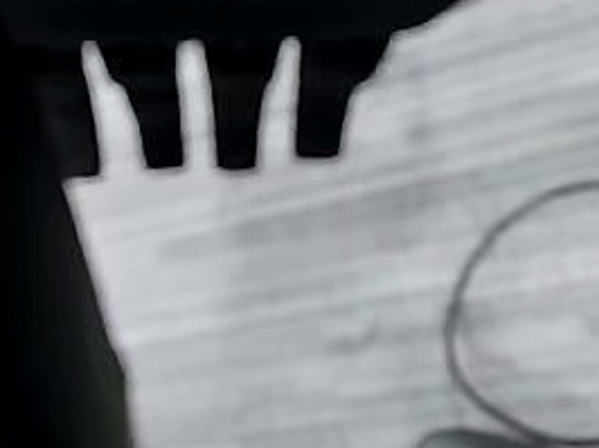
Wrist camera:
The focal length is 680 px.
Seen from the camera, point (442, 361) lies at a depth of 25.7 inches.
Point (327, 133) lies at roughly 5.9 inches from the camera.
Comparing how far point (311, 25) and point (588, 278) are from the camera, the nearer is point (311, 25).
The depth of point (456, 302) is 25.9 inches.
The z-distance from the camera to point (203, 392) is 27.8 inches.
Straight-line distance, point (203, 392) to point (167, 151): 23.2 inches.
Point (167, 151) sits 6.0 inches from the camera.
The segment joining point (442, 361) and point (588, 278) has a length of 5.8 inches.
